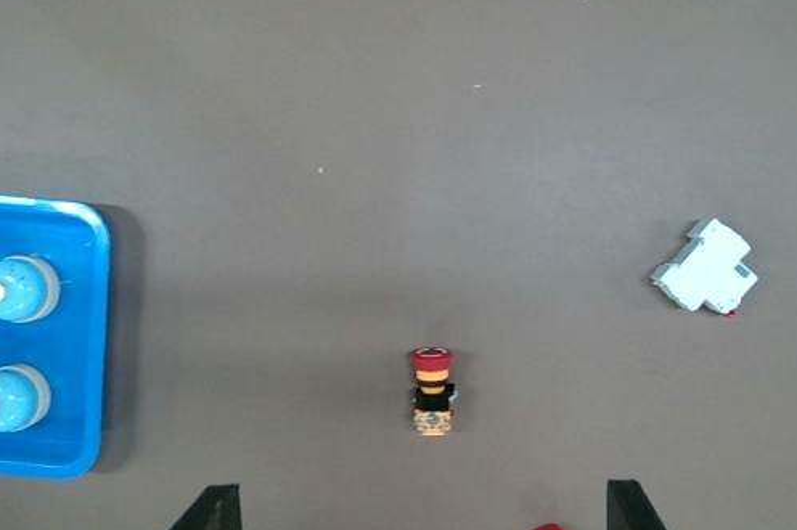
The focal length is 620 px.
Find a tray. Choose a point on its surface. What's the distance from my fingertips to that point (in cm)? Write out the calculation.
Where the fingertips would meet: at (423, 493), depth ≈ 16.4 cm
Tray: at (66, 233), depth ≈ 59.6 cm
Ahead = object depth - fingertip depth = 59.6 - 16.4 = 43.2 cm
Right of the fingertips ≈ -37.4 cm
Down from the fingertips ≈ -9.2 cm
Straight-line distance = sqrt(ahead^2 + right^2 + down^2) = sqrt(43.2^2 + (-37.4)^2 + (-9.2)^2) = 57.9 cm
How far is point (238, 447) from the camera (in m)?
0.609
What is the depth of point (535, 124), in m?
0.583
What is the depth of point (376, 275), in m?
0.595
